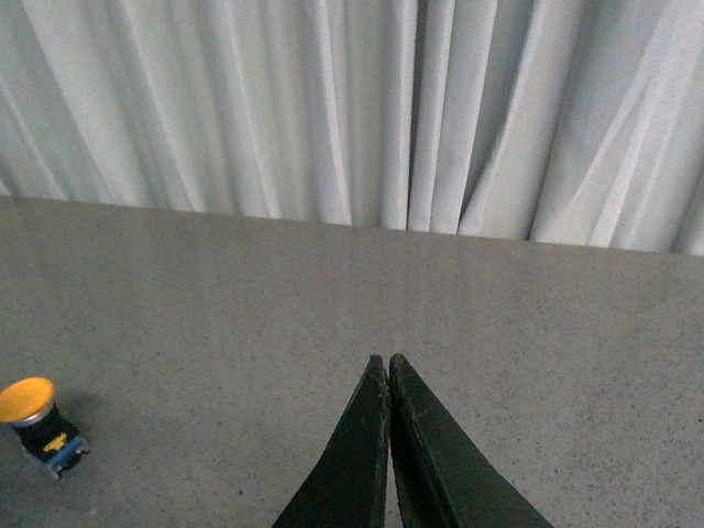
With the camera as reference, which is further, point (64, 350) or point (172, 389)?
point (64, 350)

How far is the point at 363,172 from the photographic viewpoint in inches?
25.62

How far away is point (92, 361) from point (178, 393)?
111 mm

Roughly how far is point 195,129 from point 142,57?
117mm

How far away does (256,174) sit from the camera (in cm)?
67.9

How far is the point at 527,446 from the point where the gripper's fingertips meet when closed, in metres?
0.30

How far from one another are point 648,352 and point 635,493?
0.564 ft

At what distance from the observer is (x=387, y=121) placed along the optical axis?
1.900 feet

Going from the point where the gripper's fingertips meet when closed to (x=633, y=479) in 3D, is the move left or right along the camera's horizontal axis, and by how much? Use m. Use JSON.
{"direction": "right", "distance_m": 0.196}

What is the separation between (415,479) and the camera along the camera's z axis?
7.4cm

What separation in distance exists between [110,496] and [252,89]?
1.681 feet

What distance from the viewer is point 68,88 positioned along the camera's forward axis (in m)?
0.65

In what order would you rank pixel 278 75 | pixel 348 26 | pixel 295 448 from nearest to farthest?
pixel 295 448
pixel 348 26
pixel 278 75

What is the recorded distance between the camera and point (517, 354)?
0.43 metres

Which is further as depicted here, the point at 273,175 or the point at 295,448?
the point at 273,175

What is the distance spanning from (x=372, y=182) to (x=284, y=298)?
24.0 cm

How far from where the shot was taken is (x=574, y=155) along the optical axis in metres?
0.53

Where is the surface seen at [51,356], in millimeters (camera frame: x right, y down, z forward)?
(-307, 89, 442)

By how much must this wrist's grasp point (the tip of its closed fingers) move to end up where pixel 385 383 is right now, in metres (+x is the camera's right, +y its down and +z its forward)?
(-0.001, 0.000, -0.014)

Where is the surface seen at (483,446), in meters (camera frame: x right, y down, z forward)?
(0.103, 0.139, 0.342)

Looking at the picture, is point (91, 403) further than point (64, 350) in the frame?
No

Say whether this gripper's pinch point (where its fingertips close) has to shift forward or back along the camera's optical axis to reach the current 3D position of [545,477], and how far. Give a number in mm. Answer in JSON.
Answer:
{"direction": "forward", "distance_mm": 217}

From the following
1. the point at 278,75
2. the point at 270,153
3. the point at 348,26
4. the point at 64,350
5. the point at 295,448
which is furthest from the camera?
the point at 270,153

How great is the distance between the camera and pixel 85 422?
367 mm

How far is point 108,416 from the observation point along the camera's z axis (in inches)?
14.74

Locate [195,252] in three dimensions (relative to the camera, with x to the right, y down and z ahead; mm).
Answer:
(-226, -24, 630)

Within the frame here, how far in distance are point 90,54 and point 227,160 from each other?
24.6 cm
